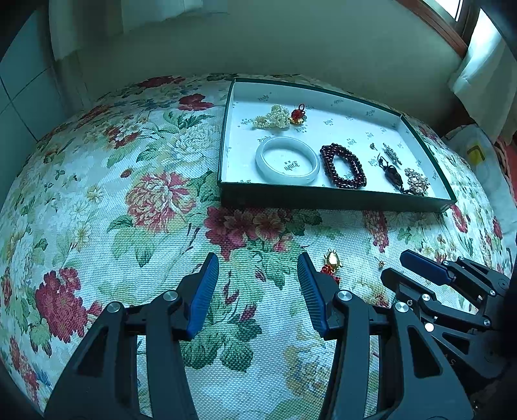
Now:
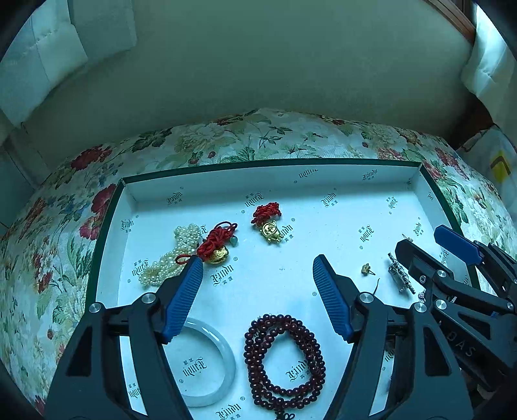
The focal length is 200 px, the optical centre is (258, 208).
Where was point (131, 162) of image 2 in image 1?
[210, 85]
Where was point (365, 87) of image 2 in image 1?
[371, 76]
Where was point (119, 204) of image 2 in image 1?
[231, 89]
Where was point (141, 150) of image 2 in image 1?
[216, 81]
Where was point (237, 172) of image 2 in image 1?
[304, 90]
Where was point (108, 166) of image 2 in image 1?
[186, 86]
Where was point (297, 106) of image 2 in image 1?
[322, 80]
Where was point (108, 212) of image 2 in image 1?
[228, 89]
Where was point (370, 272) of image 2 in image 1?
[374, 149]
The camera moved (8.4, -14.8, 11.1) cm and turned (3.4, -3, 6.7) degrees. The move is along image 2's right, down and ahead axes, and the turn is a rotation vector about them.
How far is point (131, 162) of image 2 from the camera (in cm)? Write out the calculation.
In image 1: (210, 85)
Lens distortion: too large to triangulate
Estimated depth ≈ 25.1 cm
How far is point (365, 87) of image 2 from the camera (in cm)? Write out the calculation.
In image 1: (371, 76)
Lens distortion: too large to triangulate
Estimated depth ≈ 31.7 cm
